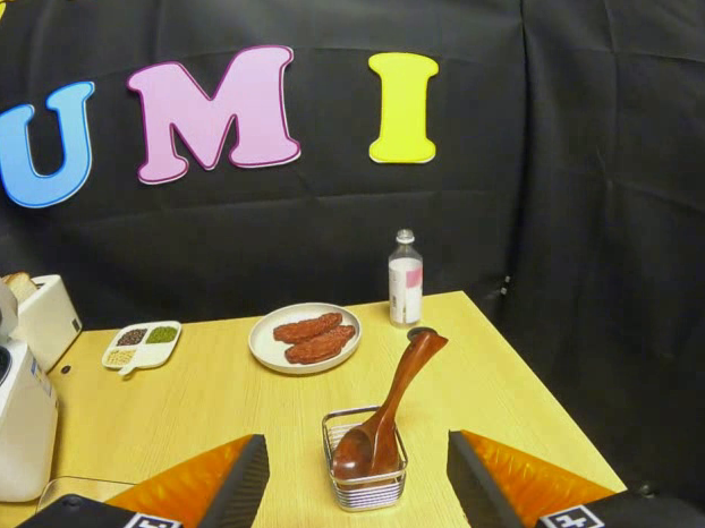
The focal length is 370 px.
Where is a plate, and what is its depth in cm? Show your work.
Position in the image: (268, 349)
Edge pixels: (249, 338), (361, 338)
Size in the image = 361 - 249 = 112 px
Actual size: about 20.6 cm
Depth = focal length * actual size / size in the image = 370 * 20.6 / 112 = 68.1 cm
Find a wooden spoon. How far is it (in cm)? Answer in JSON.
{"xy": [364, 457], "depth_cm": 32.0}
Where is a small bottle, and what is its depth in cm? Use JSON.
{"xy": [404, 264], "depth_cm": 62.8}
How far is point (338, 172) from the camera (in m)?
0.78
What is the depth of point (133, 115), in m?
0.61
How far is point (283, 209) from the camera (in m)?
0.79
